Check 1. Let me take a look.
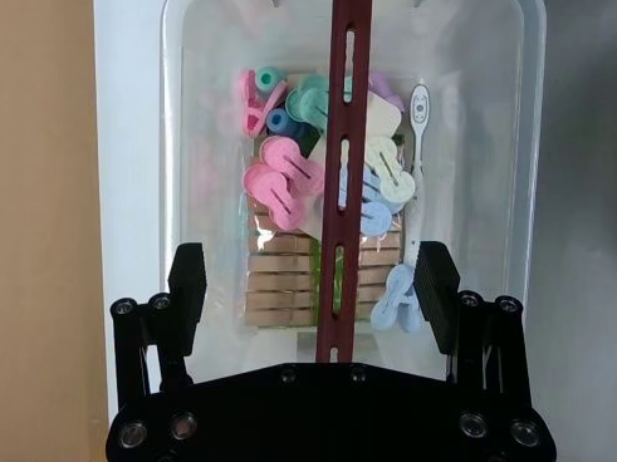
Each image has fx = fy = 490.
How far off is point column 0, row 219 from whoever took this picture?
About 45.7 cm.
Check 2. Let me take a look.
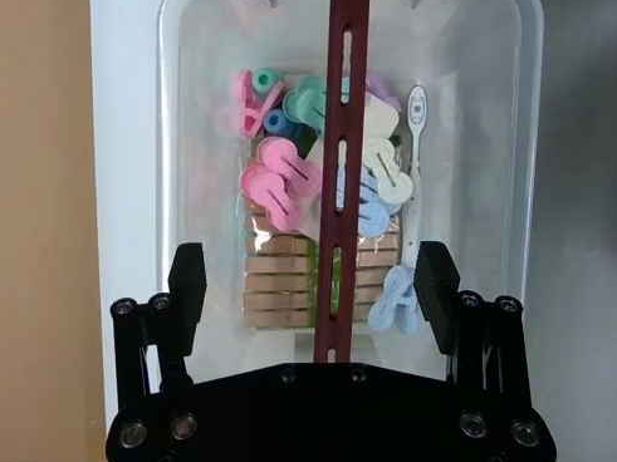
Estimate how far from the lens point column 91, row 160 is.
About 44.3 cm.
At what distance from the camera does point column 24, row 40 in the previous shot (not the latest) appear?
About 43.0 cm.
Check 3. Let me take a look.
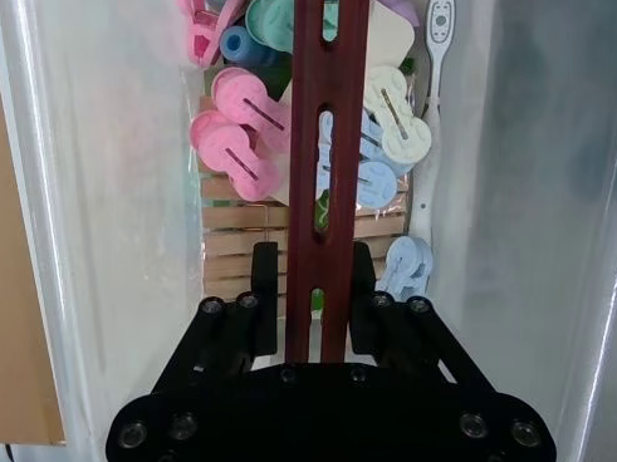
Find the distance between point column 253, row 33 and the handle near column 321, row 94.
About 12.4 cm.
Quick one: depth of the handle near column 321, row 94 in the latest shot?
About 14.5 cm.
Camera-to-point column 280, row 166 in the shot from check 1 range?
About 35.9 cm.
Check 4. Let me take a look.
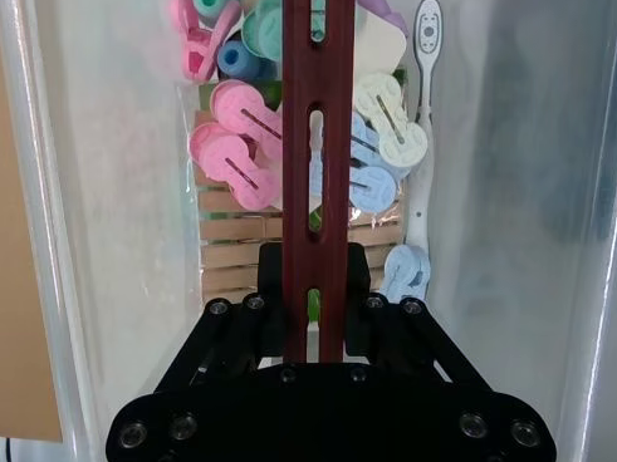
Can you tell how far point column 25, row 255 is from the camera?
About 42.0 cm.
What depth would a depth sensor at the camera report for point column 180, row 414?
About 11.4 cm.
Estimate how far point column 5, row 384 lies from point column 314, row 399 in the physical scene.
About 45.8 cm.
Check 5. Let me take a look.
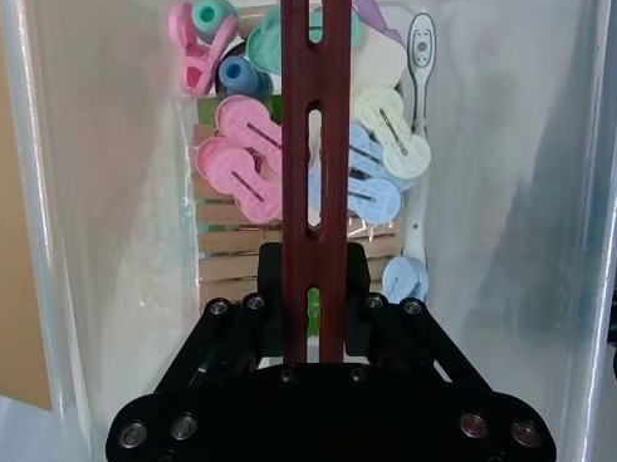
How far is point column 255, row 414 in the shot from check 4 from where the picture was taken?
About 11.5 cm.
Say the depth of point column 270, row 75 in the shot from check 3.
About 26.0 cm.
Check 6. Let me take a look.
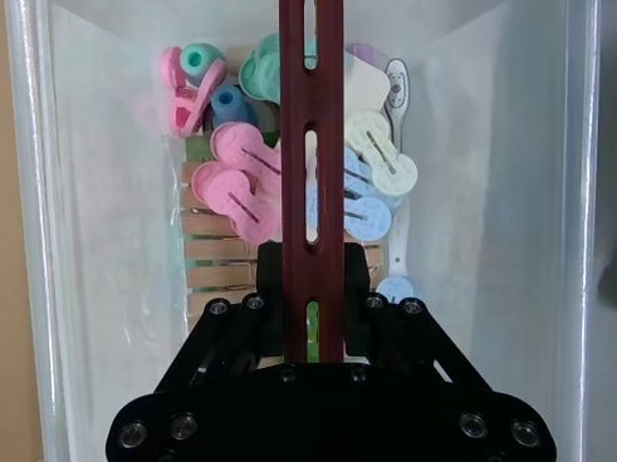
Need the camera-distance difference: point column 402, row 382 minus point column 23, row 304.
About -25.6 cm.
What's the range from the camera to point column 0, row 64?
About 34.4 cm.
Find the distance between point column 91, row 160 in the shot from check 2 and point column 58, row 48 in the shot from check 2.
About 10.6 cm.
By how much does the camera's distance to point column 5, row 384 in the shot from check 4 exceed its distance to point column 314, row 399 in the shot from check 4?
About 33.8 cm.
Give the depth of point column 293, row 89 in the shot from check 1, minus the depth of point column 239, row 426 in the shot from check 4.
25.2 cm.
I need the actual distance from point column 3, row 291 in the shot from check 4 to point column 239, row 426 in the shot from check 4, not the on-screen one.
About 41.2 cm.
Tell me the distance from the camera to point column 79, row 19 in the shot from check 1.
About 42.6 cm.
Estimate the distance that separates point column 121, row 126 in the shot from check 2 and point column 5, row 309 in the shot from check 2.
About 22.3 cm.
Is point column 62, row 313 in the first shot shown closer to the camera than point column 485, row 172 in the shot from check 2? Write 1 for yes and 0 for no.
0
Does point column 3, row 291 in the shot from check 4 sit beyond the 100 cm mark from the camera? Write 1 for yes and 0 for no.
0
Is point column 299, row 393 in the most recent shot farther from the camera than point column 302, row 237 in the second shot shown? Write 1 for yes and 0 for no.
0
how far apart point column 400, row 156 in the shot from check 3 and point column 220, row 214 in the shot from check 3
About 10.6 cm.
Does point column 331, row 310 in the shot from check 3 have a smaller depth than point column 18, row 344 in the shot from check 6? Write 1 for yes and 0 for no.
1
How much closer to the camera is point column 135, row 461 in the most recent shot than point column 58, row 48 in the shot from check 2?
32.5 cm.
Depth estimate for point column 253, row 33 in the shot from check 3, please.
About 24.8 cm.
